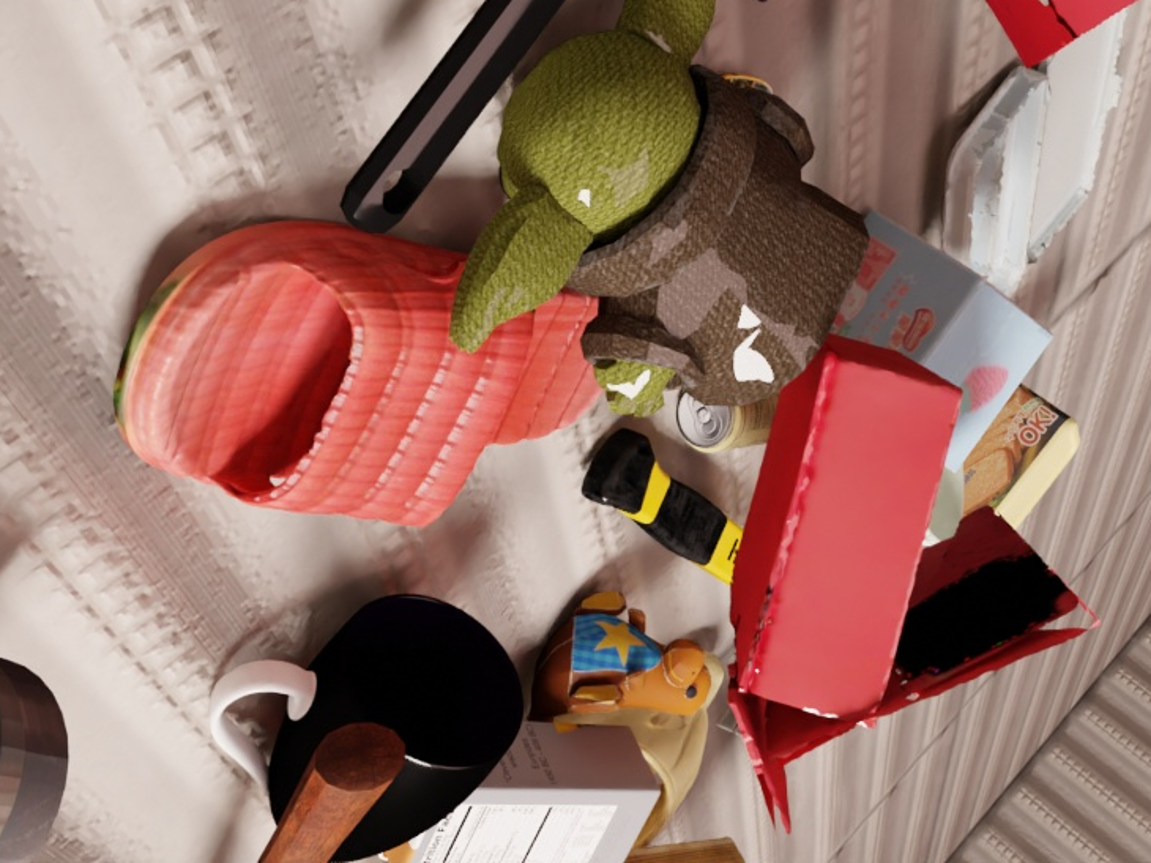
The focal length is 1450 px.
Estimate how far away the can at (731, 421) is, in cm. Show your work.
Edges: (674, 417), (771, 425)
Actual span across the line of sight ≈ 5.1 cm
Span in the image = sqrt((771 - 674)^2 + (425 - 417)^2) = 97 px
Depth = focal length * actual span / span in the image = 1450 * 5.1 / 97 = 76.2 cm
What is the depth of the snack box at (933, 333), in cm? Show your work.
Edges: (865, 216), (1047, 345)
Actual span across the line of sight ≈ 11.9 cm
Span in the image = sqrt((1047 - 865)^2 + (345 - 216)^2) = 223 px
Depth = focal length * actual span / span in the image = 1450 * 11.9 / 223 = 77.4 cm
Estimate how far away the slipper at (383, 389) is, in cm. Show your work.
Edges: (139, 315), (572, 423)
Actual span across the line of sight ≈ 15.9 cm
Span in the image = sqrt((572 - 139)^2 + (423 - 315)^2) = 446 px
Depth = focal length * actual span / span in the image = 1450 * 15.9 / 446 = 51.7 cm
